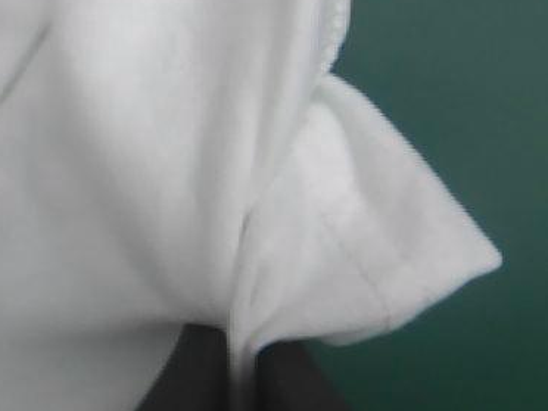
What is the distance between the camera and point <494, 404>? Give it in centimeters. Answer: In camera coordinates, point <494, 404> has a depth of 21.2 cm.
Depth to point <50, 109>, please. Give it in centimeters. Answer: The distance between the lens and point <50, 109> is 16.1 cm.
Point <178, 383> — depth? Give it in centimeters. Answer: From where the picture was taken, point <178, 383> is about 9.6 cm away.
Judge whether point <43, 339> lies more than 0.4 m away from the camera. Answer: No.
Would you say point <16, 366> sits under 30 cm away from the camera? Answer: Yes.
